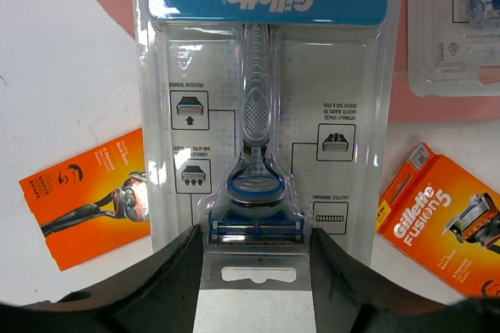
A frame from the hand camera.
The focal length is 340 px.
Measuring horizontal pixel position from the image's left edge, is the orange pack at (439, 214) nearer to that edge than the blister pack at (267, 81)?

no

After turning the printed photo 180 degrees, which side of the blister pack at (267, 81) is the orange pack at (439, 214) on, left or right?

left

If you crop this photo from the bottom edge upward, is the orange pack at (439, 214) the last of the two to be cut away, compared with the blister pack at (267, 81)?

no

Sweeping a ruler's edge top-to-bottom across the picture, which object does it meet first, the orange pack at (439, 214) or the blister pack at (267, 81)?

the blister pack

